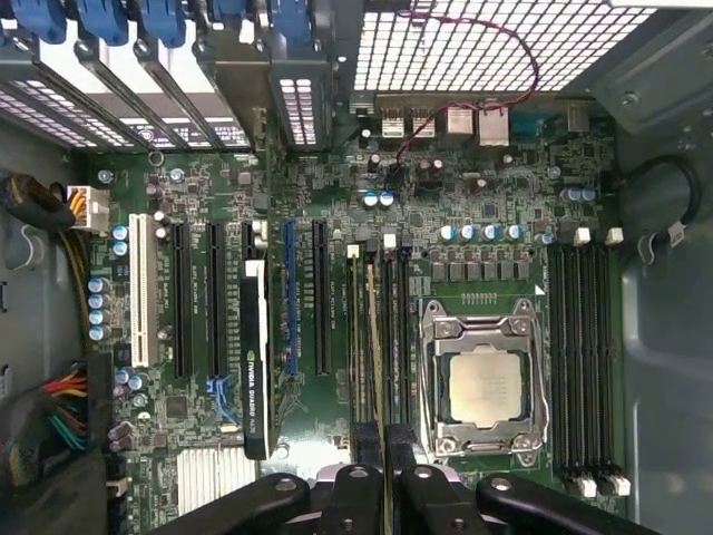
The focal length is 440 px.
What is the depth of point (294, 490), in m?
0.101
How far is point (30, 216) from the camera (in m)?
0.200
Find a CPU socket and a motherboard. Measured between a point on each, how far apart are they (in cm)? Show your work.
CPU socket: at (481, 373), depth ≈ 26.2 cm
Motherboard: at (471, 322), depth ≈ 26.5 cm
Gap in the image plane ≈ 3.1 cm
Depth gap = 26.5 − 26.2 = 0.3 cm
Distance = √(gap in the image plane² + depth gap²) = √(3.1² + 0.3²) = 3.1 cm
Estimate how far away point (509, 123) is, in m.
0.263
